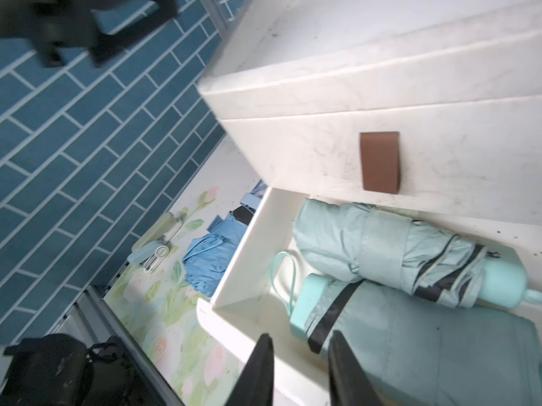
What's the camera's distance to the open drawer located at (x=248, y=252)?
Roughly 216 mm from the viewpoint.
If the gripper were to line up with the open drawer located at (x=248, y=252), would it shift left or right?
I'd say left.
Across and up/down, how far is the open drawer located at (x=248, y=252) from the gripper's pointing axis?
Go 45 mm to the left and 42 mm down.
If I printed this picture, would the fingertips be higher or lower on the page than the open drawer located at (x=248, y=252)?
In the picture, the fingertips appear lower than the open drawer located at (x=248, y=252).
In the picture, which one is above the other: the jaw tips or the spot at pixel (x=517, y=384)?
The jaw tips appear above the spot at pixel (x=517, y=384) in the picture.
